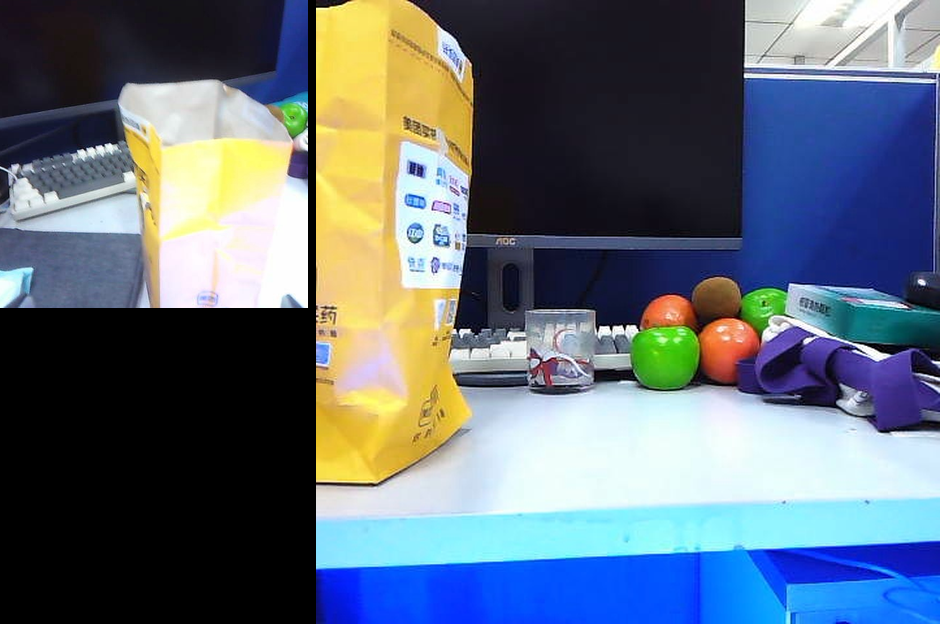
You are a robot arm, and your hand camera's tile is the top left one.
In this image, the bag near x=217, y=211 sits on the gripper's right.
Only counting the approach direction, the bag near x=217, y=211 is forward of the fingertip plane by 14 cm.
